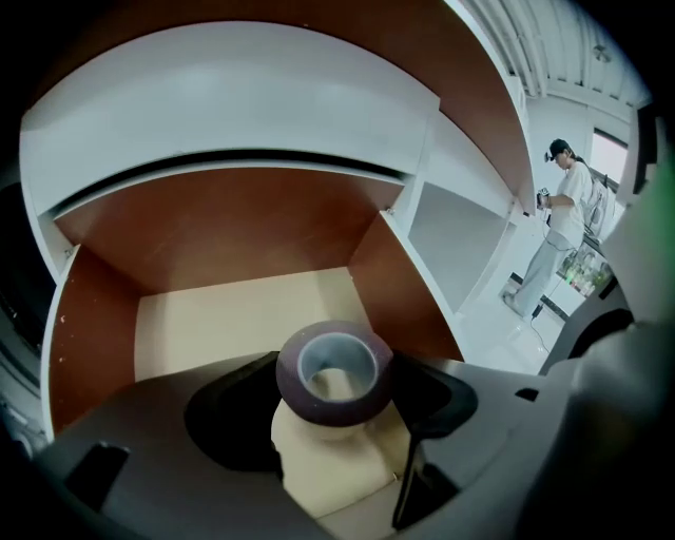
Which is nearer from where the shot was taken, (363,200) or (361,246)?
(363,200)

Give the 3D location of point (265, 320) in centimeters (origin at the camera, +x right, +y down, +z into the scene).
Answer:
(-7.0, 4.9, 14.3)

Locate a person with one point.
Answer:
(559, 228)

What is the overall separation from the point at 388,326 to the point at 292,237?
12.3 cm

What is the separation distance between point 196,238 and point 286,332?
0.365 ft

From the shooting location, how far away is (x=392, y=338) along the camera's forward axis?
142mm

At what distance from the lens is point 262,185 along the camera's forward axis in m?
0.086

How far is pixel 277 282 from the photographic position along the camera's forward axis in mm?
168

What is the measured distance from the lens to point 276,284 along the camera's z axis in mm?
167

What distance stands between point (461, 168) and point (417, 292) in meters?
0.170

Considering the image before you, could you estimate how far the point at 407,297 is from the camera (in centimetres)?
12.4

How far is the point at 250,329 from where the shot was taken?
0.438ft

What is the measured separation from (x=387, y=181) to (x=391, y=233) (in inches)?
1.70

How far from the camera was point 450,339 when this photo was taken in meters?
0.090

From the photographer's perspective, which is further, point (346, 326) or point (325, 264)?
point (325, 264)

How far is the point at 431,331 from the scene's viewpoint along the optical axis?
104 mm

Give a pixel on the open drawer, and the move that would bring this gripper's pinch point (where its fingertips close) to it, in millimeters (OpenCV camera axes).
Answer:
(228, 311), offset (-114, -13, 24)

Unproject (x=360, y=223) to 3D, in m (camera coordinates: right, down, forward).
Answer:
(0.021, -0.044, 0.148)

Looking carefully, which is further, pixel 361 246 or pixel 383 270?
pixel 361 246
